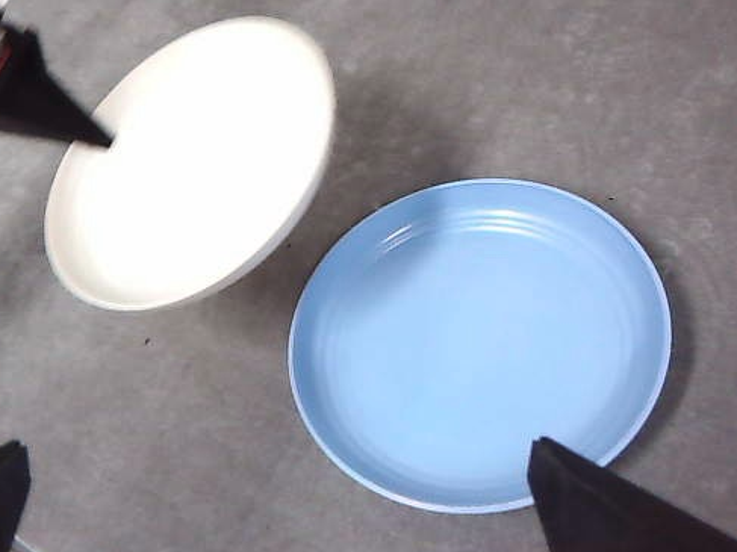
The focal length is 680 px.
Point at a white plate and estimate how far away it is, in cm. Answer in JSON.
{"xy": [191, 164], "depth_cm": 40.8}
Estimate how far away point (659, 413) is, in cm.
33.6
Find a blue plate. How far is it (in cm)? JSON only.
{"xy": [478, 339], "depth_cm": 38.4}
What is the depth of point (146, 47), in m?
0.666
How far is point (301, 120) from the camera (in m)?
0.365
